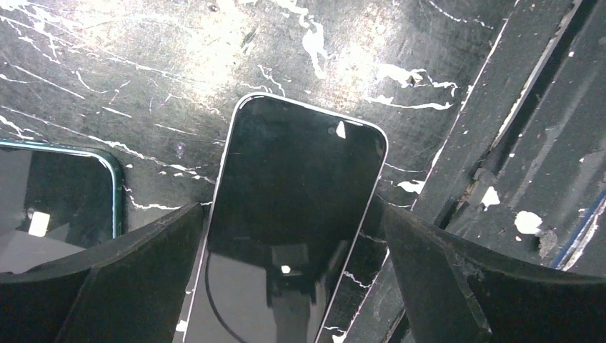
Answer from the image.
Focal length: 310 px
Please compare the spot at <416, 293> and the spot at <242, 138> and say which is nearer to the camera. Reply in plain English.
=> The spot at <416, 293>, by the look of it.
what depth is the spot at <419, 324> at
[inches] Reply in plain English.
=> Somewhere near 4.2 inches.
The spot at <404, 156> — depth? [inches] Reply in plain English.
=> It's 6.1 inches away.
How far is the spot at <40, 174> from where the picture was taken? [inches] Reply in plain English.
=> I'd say 5.4 inches.
